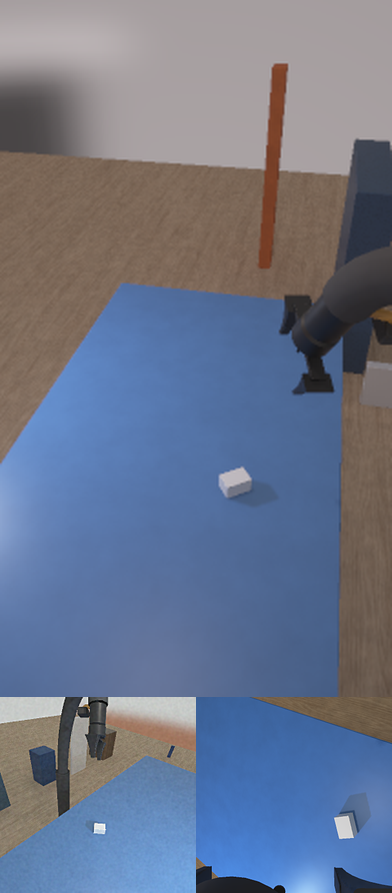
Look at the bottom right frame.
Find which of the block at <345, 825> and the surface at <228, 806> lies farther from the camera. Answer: surface at <228, 806>
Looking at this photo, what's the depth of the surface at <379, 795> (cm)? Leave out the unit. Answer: 38.9
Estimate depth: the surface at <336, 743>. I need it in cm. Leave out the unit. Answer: 41.9
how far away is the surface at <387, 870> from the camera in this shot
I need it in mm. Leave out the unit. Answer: 404
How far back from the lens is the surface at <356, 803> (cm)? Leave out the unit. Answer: 41.8
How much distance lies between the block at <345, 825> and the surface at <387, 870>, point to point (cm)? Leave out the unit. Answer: 12.9
